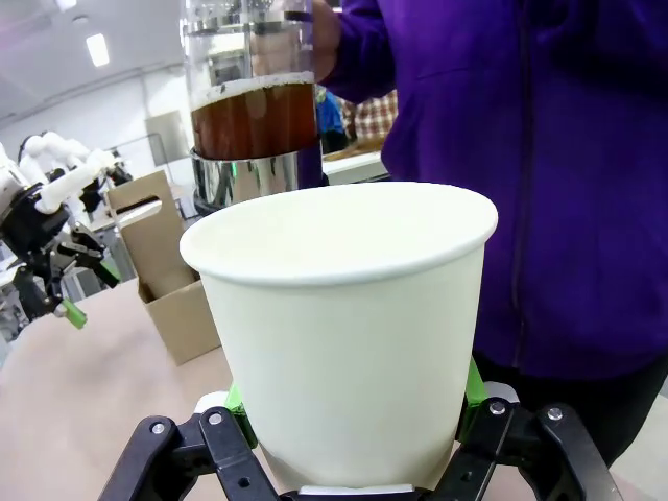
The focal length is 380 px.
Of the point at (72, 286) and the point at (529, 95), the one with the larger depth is the point at (72, 286).
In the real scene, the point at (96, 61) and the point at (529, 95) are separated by 16.8 ft, point to point.
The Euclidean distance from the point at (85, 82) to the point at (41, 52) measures 6.8 ft.
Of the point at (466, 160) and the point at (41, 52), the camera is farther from the point at (41, 52).
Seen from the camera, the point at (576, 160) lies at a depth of 0.7 ft.
